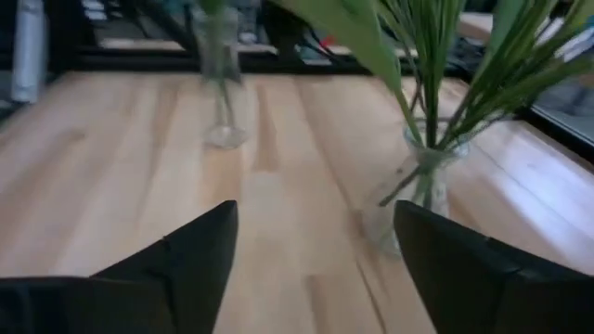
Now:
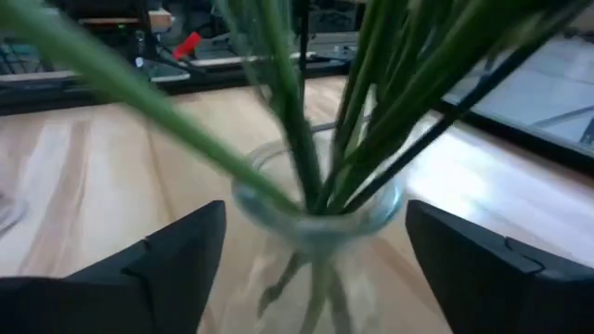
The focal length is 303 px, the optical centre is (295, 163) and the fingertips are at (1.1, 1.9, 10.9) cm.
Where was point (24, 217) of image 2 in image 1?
[248, 138]
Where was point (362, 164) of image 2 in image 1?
[457, 134]
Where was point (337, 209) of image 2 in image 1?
[441, 148]
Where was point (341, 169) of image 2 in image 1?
[446, 136]
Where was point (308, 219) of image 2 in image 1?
[428, 148]
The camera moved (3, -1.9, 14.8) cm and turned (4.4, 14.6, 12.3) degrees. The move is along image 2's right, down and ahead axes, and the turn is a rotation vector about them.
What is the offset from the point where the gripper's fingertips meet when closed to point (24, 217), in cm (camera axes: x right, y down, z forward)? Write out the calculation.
In image 1: (248, 138)
Lens distortion: small
Without the rotation = (248, 138) rotated by (-4.4, -14.6, -12.3) degrees = (162, 180)
Disparity in x = 162 − 24 = 138 px
Pixels from centre = 162 − 295 = -133 px
Depth = (focal length × move right − pixels from centre × move ahead) / disparity = (303 × 3 − (-133) × 14.8) / 138 = (909 − (-1968.4)) / 138 = 2877.4 / 138 = 20.9 cm
Right of the camera ≈ -19.0 cm
Down from the camera ≈ 3.8 cm
From the fingertips = (right, down, depth) − fingertips = (-19.0, 3.8, 20.9) − (1.1, 1.9, 10.9) = (-20.1, 1.9, 10.0) cm
Would the fingertips close on that exact spot? no
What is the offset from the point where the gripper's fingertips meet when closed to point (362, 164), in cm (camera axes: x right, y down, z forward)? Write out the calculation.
In image 1: (457, 134)
Lens distortion: small, but the shift is too small to rely on once the turn is undone
Depth by eye ≈ 9.0 cm
Right of the camera = (x − centre x) × depth / focal length = (362 − 295) × 9.0 / 303 = 2.0 cm
Down from the camera = (y − centre y) × depth / focal length = (164 − 163) × 9.0 / 303 = 0.0 cm
From the fingertips = (right, down, depth) − fingertips = (2.0, 0.0, 9.0) − (1.1, 1.9, 10.9) = (0.9, -1.9, -1.9) cm
Would the fingertips close on that exact spot? no
